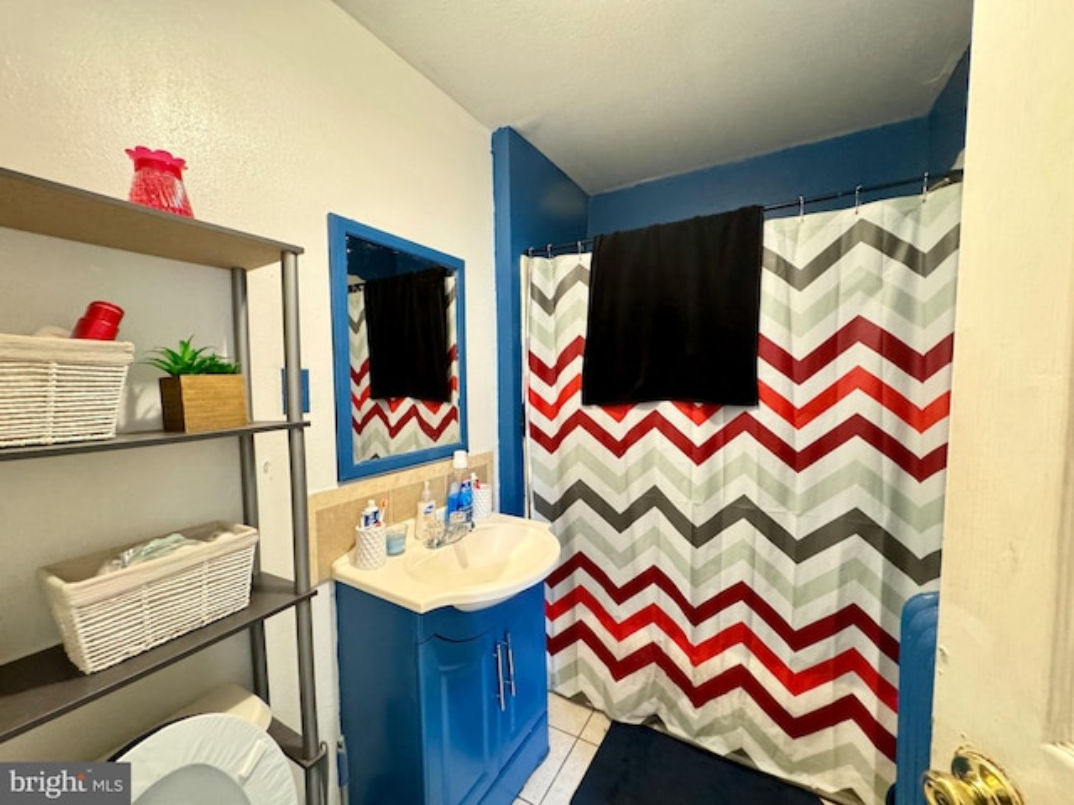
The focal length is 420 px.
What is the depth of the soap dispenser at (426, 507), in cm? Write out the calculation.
Endpoints: (428, 480), (423, 540)
Actual size ~ 19.5 cm
Apparent size = sqrt((428 - 423)**2 + (540 - 480)**2) = 60 px
Distance from the camera = focal length * actual size / apparent size = 420 * 19.5 / 60 = 136.5 cm
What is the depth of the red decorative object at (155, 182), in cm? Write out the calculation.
Endpoints: (161, 149), (161, 211)
Actual size ~ 10.5 cm
Apparent size = 211 - 149 = 62 px
Distance from the camera = focal length * actual size / apparent size = 420 * 10.5 / 62 = 71.1 cm
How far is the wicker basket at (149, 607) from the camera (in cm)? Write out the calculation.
Endpoints: (47, 606), (259, 536)
Actual size ~ 36.4 cm
Apparent size = sqrt((259 - 47)**2 + (606 - 536)**2) = 223 px
Distance from the camera = focal length * actual size / apparent size = 420 * 36.4 / 223 = 68.6 cm
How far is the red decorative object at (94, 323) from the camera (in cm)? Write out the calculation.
Endpoints: (76, 322), (121, 322)
Actual size ~ 7.1 cm
Apparent size = 121 - 76 = 45 px
Distance from the camera = focal length * actual size / apparent size = 420 * 7.1 / 45 = 66.3 cm
